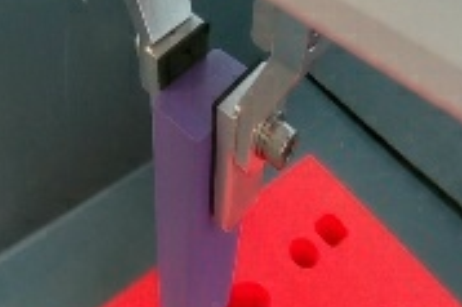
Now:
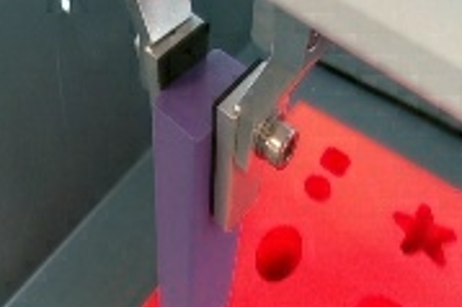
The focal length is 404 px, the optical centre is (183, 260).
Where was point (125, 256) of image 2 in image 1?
[103, 260]
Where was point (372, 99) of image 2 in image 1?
[404, 174]
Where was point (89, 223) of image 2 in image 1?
[78, 215]
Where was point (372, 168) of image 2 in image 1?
[370, 252]
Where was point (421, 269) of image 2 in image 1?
out of view
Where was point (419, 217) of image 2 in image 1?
out of view
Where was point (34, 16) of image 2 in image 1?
out of view
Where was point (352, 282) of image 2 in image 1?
out of view
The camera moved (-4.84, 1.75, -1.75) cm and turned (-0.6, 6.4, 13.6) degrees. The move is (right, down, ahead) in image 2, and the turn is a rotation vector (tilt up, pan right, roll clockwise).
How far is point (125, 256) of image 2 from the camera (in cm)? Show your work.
In image 1: (103, 260)
Lens distortion: small
With the camera's turn undone = (103, 260) rotated by (0.6, -6.4, -13.6) degrees = (57, 281)
Disparity in x = 57 - 125 = -68 px
Pixels from centre = 57 - 183 = -126 px
Depth = (focal length * move right - pixels from centre * move ahead) / disparity = (404 * (-4.84) - (-126) * (-1.75)) / (-68) = (-1955.36 - 220.5) / (-68) = -2175.86 / (-68) = 32.0 cm
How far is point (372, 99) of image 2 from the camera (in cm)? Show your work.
In image 1: (404, 174)
Lens distortion: small, but non-square pixels can throw off triangulation
Depth by eye ~ 39.2 cm
